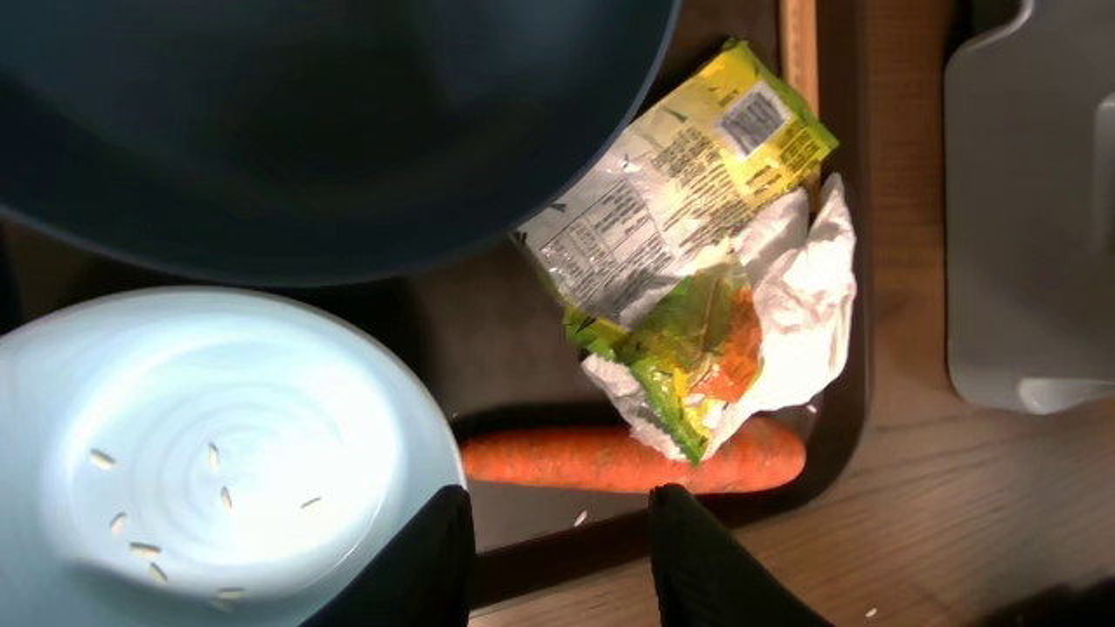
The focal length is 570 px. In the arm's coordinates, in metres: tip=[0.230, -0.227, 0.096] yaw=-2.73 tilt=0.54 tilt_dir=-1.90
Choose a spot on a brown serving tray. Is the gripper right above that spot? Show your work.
Brown serving tray: at (466, 319)
Going straight down, the gripper lands at: (445, 393)
Gap right in the image ~ 0.007 m
Gap up in the image ~ 0.025 m
Image right, in the arm's axes = (cos(yaw), sin(yaw)) = (cos(-2.73), sin(-2.73)) = (-0.916, -0.400)
Image up, in the arm's axes = (-sin(yaw), cos(yaw)) = (0.400, -0.916)
Move = gap right * image right + gap up * image up = 0.007 * (-0.916, -0.400) + 0.025 * (0.400, -0.916) = (0.004, -0.026) m
Goal = tip + move = (0.230, -0.227) + (0.004, -0.026) = (0.234, -0.253) m
Distance to move = sqrt(0.004**2 + (-0.026)**2) = 0.026 m
Lined up (within 0.02 m)? 0.026 >= 0.02, so no
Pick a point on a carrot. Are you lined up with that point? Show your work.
Carrot: at (582, 458)
Going straight down, the gripper lands at: (445, 393)
Gap right in the image ~ 0.042 m
Gap up in the image ~ -0.021 m
Image right, in the arm's axes = (cos(yaw), sin(yaw)) = (cos(-2.73), sin(-2.73)) = (-0.916, -0.400)
Image up, in the arm's axes = (-sin(yaw), cos(yaw)) = (0.400, -0.916)
Move = gap right * image right + gap up * image up = 0.042 * (-0.916, -0.400) + (-0.021) * (0.400, -0.916) = (-0.047, 0.002) m
Goal = tip + move = (0.230, -0.227) + (-0.047, 0.002) = (0.183, -0.225) m
Distance to move = sqrt((-0.047)**2 + 0.002**2) = 0.047 m
Lined up (within 0.02 m)? 0.047 >= 0.02, so no
